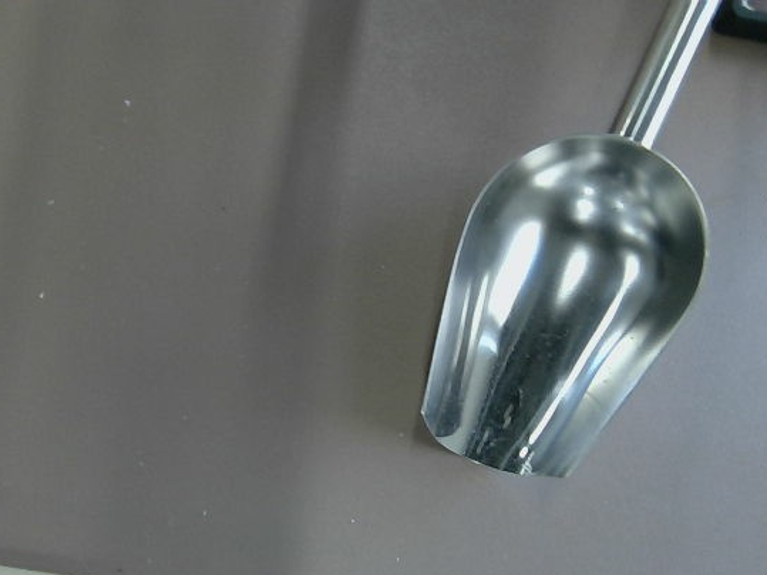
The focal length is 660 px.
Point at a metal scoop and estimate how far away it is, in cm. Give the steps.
Location: (565, 305)
Opposite edges: (479, 197), (704, 262)
Apparent span = sqrt((704 - 479)^2 + (262 - 197)^2) = 234 px
True span: about 9.3 cm
Depth = focal length * true span / apparent span = 660 * 9.3 / 234 = 26.2 cm
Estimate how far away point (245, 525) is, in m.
0.30
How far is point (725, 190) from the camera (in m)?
0.30
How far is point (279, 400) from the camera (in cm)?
30.1
